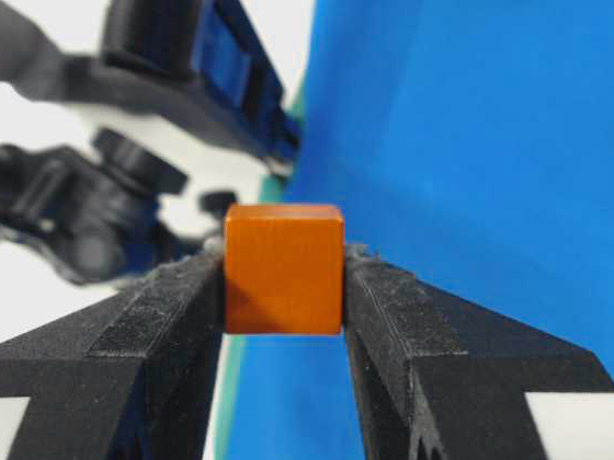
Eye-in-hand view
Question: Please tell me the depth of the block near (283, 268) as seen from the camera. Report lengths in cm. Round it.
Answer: approximately 15 cm

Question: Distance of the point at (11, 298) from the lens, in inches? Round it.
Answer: approximately 18 in

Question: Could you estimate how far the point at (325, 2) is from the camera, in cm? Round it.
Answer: approximately 41 cm

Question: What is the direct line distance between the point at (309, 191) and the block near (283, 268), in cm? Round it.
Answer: approximately 25 cm

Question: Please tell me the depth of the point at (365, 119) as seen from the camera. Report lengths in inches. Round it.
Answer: approximately 16 in

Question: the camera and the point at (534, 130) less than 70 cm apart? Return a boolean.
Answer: true

